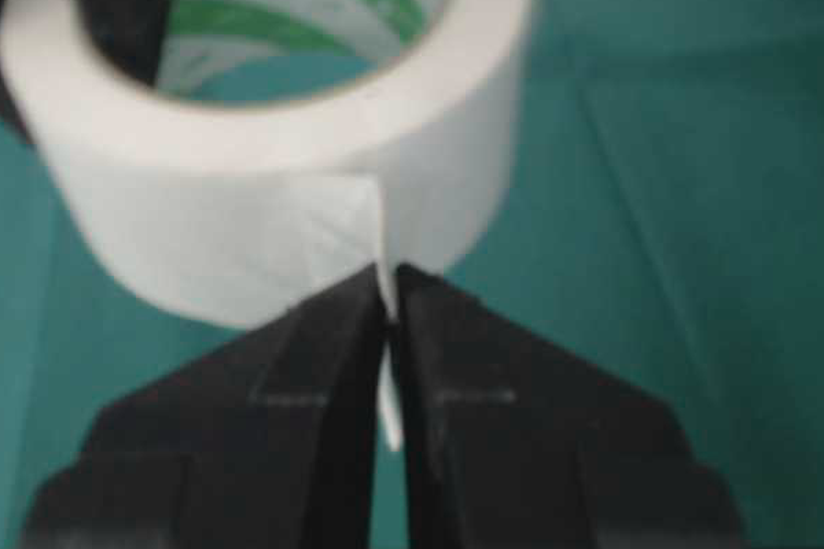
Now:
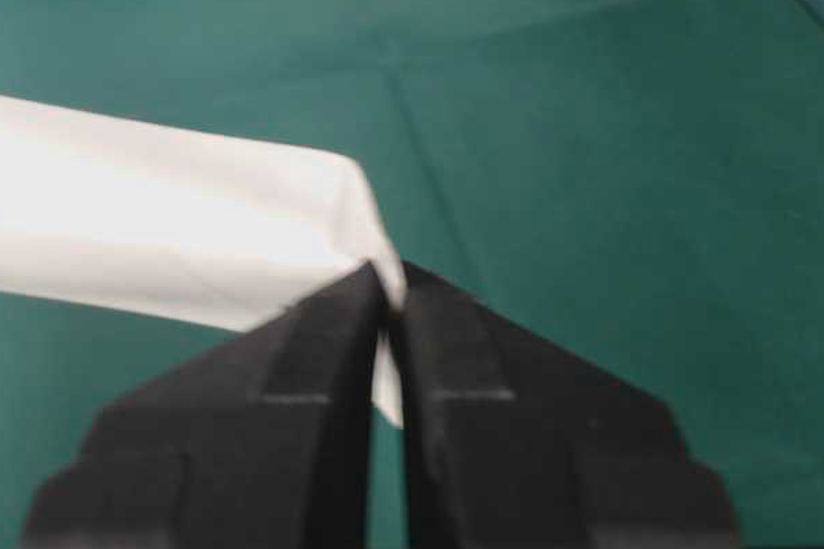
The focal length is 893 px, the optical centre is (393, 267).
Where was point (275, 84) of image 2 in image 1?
hidden
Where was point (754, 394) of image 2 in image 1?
out of view
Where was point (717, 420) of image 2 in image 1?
out of view
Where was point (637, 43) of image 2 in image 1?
out of view
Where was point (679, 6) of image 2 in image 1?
out of view
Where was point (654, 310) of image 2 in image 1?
out of view
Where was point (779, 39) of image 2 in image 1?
out of view
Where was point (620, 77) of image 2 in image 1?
out of view
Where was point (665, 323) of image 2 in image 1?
out of view
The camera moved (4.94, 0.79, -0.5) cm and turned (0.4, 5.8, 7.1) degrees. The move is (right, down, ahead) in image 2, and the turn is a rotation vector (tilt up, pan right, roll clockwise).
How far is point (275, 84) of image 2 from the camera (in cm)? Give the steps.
Same point in image 1: hidden, so can't triangulate
Depth ≈ 39.2 cm
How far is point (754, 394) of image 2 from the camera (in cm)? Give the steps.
Same point in image 1: out of view, so can't triangulate
Depth ≈ 28.5 cm
